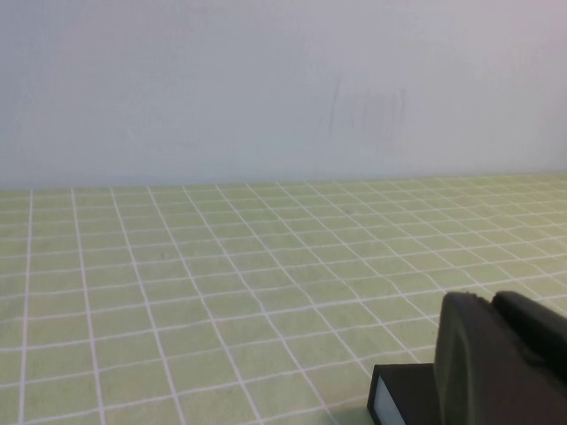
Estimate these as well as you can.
What's the depth to the case @ (400, 397) (cm)? -> The depth is 34.2 centimeters.
What's the depth to point (347, 305) (cm)? -> The depth is 57.6 centimeters.
What's the depth to point (546, 134) (cm)? -> The depth is 112.5 centimeters.
